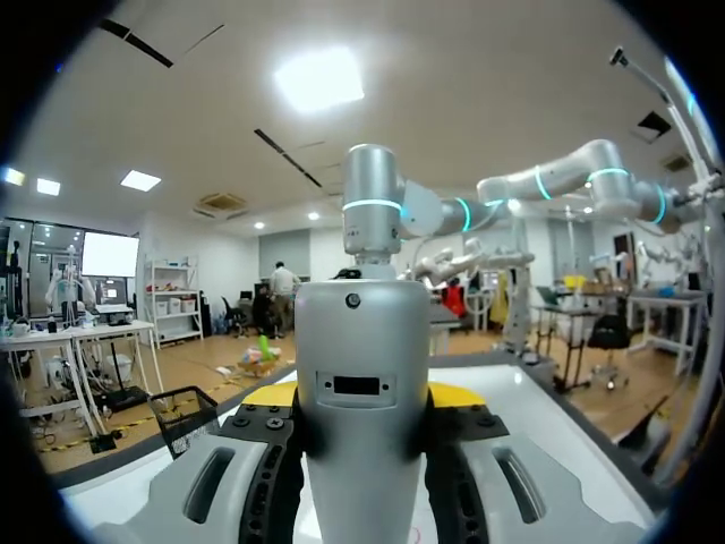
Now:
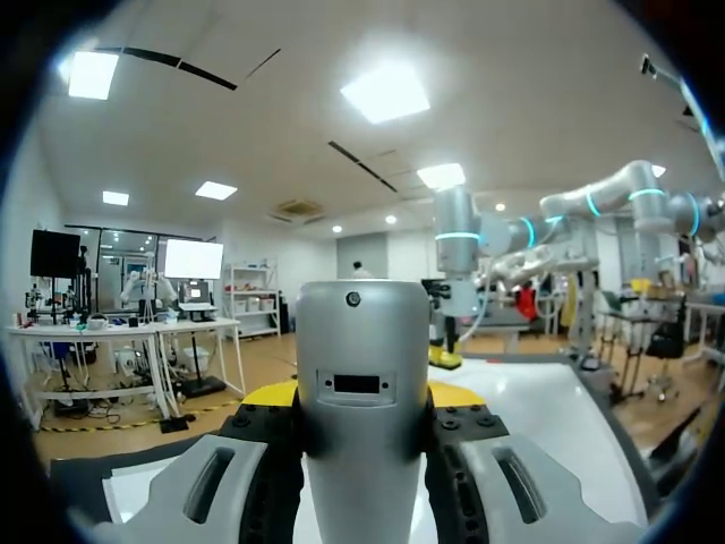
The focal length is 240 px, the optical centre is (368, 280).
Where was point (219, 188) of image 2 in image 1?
[143, 178]
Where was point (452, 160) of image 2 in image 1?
hidden
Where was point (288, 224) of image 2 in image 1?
[210, 220]
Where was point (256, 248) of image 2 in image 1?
[178, 245]
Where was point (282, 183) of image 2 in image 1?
[205, 173]
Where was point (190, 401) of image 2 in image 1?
[116, 416]
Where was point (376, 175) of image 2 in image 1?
[301, 168]
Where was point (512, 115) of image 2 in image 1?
[451, 111]
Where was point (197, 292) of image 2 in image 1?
[113, 293]
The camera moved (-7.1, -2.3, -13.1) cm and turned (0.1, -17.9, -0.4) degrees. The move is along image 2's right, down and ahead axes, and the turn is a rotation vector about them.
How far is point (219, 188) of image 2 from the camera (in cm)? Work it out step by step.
Same point in image 1: (143, 178)
Lens distortion: too large to triangulate
Estimated depth ≈ 303.1 cm
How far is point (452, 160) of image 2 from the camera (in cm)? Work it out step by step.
Same point in image 1: hidden, so can't triangulate
Estimated depth ≈ 268.8 cm
